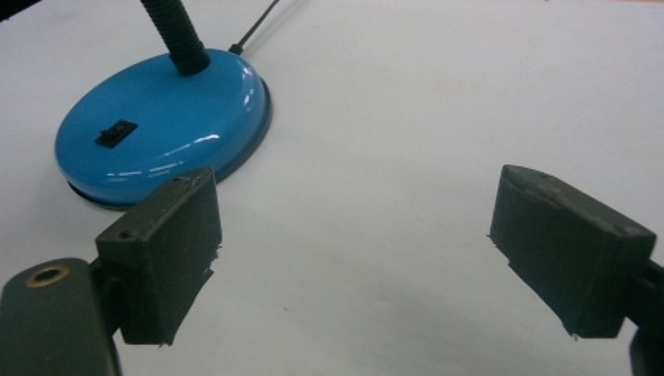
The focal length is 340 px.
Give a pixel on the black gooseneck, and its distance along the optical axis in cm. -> x=173, y=36, 21.7 centimetres
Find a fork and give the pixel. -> I can't find the fork in this picture.
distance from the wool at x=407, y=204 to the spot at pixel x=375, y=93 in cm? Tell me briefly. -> No wool in view, so I can't say.
